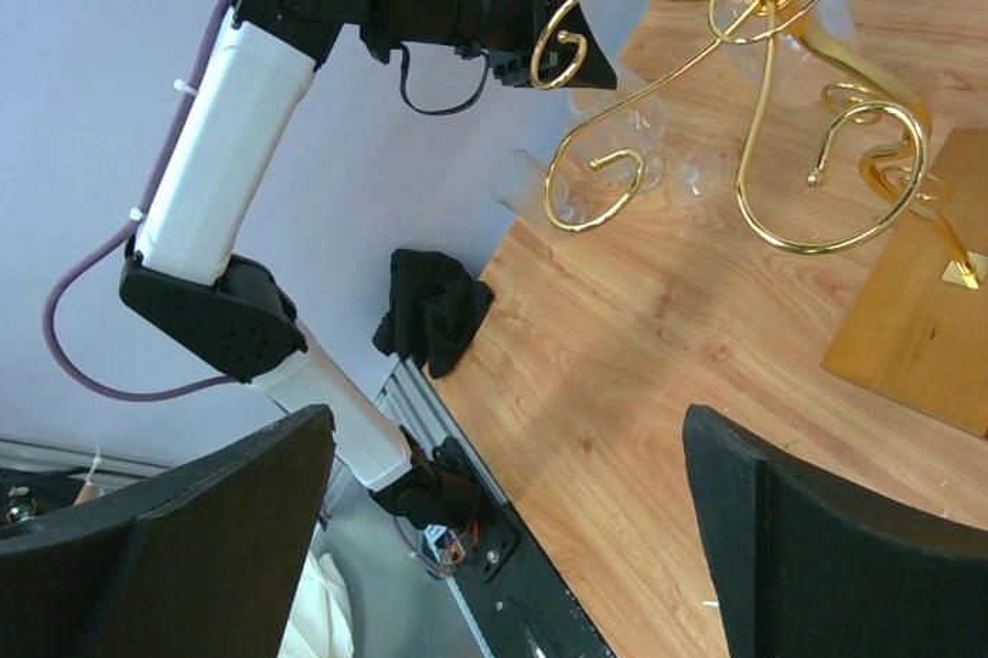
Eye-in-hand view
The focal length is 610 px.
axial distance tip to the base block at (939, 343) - 0.191 m
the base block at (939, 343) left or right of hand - Right
